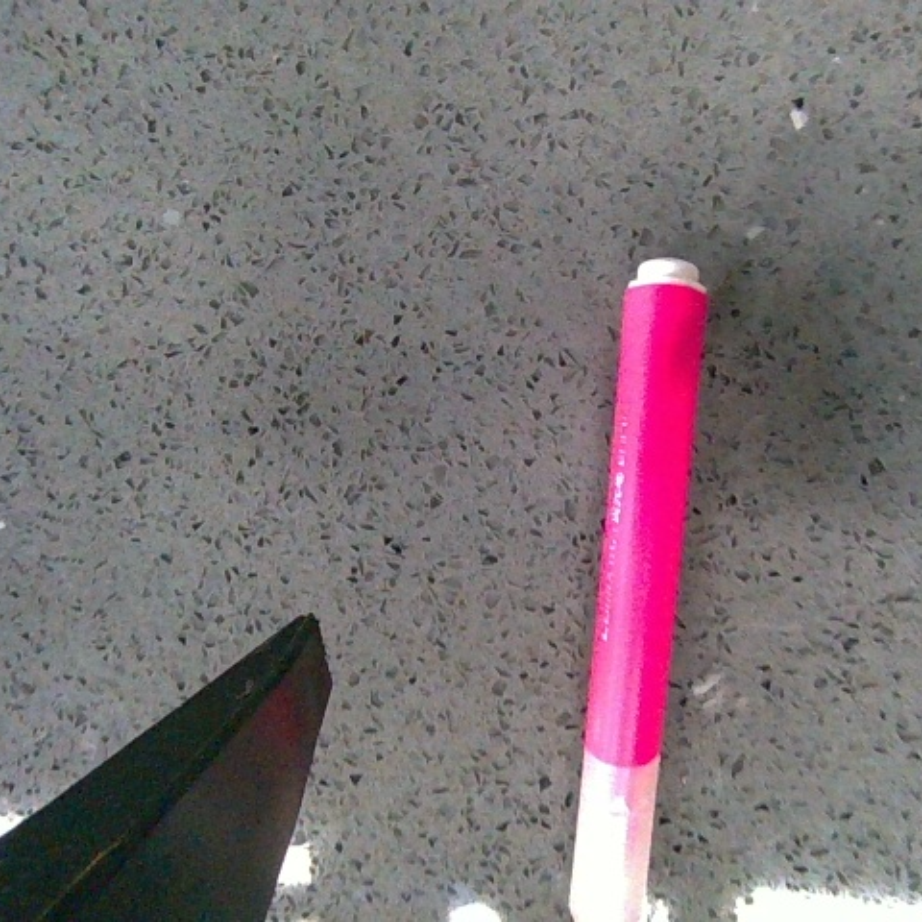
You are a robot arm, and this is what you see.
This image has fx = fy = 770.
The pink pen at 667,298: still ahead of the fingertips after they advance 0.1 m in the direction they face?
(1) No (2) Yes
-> (1)
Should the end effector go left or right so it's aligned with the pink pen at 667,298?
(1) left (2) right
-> (2)
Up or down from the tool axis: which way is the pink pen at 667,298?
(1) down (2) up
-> (2)
